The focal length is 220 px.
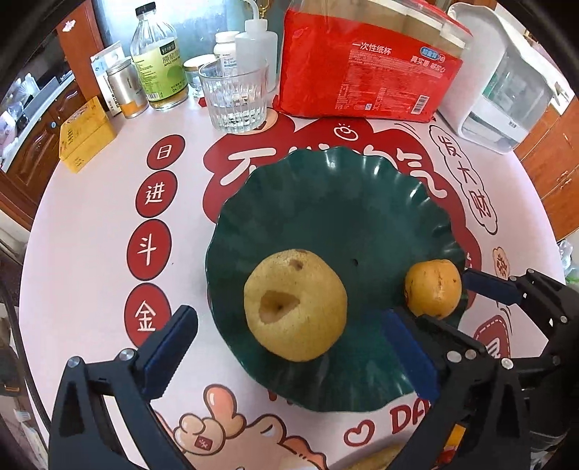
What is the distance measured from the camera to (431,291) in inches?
5.55

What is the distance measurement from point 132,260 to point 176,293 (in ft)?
0.208

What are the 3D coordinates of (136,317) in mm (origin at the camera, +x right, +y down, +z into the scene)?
(-139, 67, 163)

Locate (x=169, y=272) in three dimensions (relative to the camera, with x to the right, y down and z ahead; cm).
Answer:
(-10.8, 2.5, 18.1)

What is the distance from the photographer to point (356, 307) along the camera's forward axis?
0.571 feet

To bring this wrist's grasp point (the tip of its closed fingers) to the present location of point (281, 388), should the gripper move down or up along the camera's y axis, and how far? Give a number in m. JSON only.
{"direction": "down", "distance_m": 0.065}

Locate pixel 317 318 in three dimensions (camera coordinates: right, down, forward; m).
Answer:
(0.016, 0.041, 0.119)

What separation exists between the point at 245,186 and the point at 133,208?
13.7 cm

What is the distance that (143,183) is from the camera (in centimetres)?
21.7

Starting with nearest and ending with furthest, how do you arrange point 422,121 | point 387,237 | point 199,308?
1. point 199,308
2. point 387,237
3. point 422,121

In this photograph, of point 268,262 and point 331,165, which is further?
point 331,165

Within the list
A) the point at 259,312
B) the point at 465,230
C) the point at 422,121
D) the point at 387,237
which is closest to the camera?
the point at 259,312

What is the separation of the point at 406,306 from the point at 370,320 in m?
0.040

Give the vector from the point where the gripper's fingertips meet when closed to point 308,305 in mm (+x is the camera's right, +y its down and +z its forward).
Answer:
(12, -1, -11)

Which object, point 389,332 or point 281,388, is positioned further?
point 281,388

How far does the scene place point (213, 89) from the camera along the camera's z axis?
0.627ft

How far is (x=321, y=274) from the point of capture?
0.419 feet

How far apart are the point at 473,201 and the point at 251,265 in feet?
1.057

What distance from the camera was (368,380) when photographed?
144mm

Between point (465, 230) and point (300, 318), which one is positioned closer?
point (300, 318)

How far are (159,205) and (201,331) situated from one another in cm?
13.8

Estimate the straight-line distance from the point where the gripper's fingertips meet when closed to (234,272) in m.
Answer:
0.054

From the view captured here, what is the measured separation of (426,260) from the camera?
0.616 feet

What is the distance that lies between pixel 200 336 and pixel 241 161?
7.22 inches

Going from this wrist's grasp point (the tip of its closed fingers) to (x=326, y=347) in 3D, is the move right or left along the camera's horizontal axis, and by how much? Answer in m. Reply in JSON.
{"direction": "right", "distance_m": 0.024}

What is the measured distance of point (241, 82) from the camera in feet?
0.624

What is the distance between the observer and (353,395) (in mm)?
135
